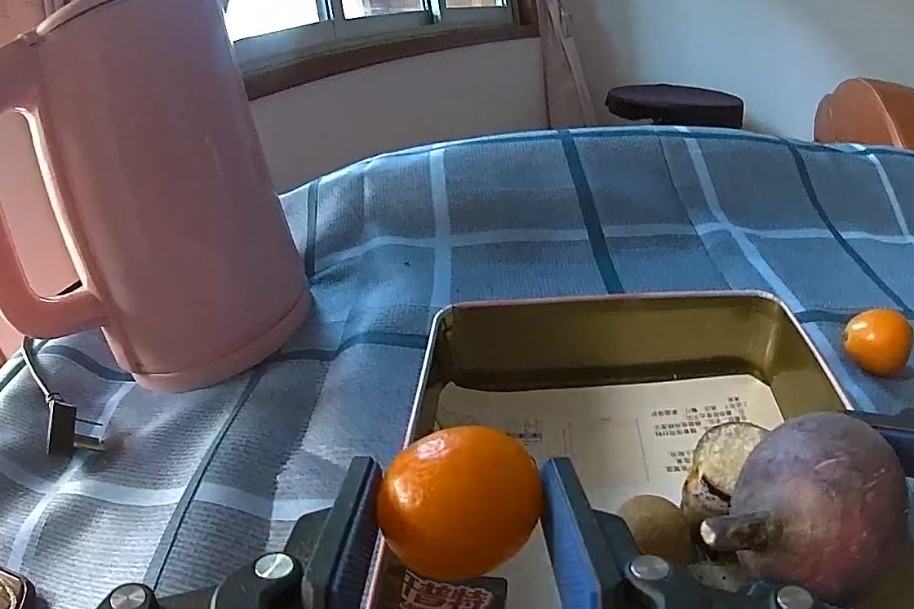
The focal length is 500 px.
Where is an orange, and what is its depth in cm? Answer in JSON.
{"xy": [460, 503], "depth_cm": 9.9}
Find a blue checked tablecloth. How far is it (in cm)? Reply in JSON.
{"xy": [532, 218], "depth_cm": 33.7}
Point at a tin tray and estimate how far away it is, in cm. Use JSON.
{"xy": [607, 322], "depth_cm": 20.4}
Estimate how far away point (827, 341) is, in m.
0.215
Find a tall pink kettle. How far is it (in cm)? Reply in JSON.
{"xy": [135, 171], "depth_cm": 20.2}
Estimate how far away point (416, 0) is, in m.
1.504
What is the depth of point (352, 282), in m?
0.325
